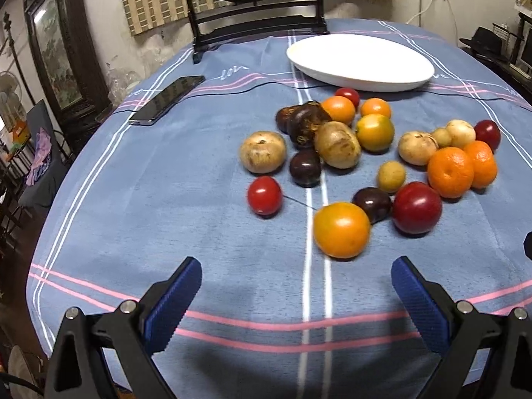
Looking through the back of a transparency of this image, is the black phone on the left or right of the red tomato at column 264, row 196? Right.
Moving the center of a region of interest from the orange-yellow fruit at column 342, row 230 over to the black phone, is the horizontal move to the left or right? Left.
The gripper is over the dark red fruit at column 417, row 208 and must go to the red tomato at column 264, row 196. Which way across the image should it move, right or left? Left.
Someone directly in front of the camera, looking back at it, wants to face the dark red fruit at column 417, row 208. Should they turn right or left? Left.
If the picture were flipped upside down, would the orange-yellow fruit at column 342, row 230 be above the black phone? Yes.
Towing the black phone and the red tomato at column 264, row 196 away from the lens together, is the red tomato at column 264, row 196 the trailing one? Yes.
